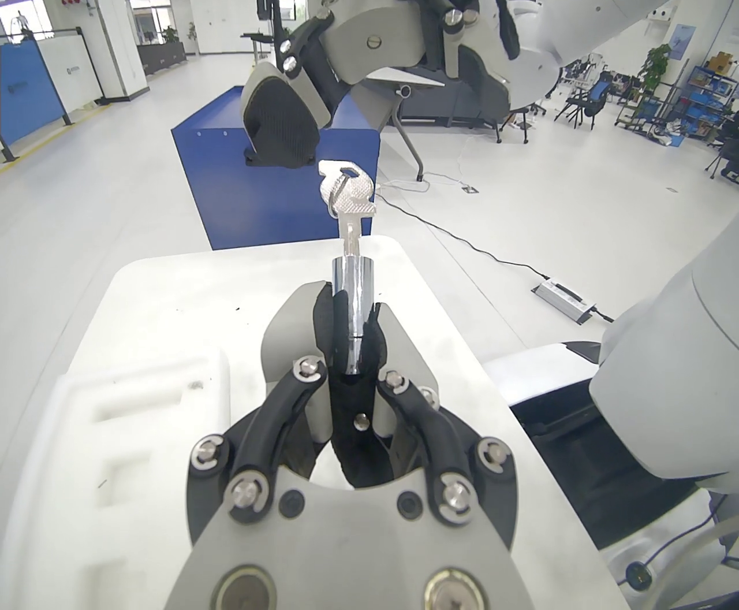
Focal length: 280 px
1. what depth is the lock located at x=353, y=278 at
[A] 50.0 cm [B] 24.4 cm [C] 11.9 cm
C
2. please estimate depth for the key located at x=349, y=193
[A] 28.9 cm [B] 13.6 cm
B
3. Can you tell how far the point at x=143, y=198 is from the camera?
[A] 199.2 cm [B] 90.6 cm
A
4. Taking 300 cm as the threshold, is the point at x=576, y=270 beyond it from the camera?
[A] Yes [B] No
B
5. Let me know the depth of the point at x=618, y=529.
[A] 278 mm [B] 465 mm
B
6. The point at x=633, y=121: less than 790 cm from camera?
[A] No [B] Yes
B
